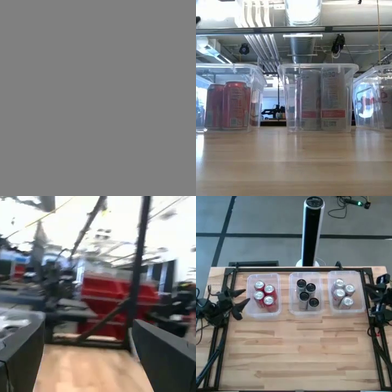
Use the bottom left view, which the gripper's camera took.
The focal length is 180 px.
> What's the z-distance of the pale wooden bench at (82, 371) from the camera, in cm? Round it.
It's roughly 58 centimetres from the lens.
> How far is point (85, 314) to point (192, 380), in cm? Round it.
Roughly 131 centimetres.
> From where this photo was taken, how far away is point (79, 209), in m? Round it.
It's 4.29 metres away.
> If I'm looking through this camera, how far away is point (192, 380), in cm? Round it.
About 6 centimetres from the camera.
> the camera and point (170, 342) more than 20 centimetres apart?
No
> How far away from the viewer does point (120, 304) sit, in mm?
It's about 850 millimetres away.
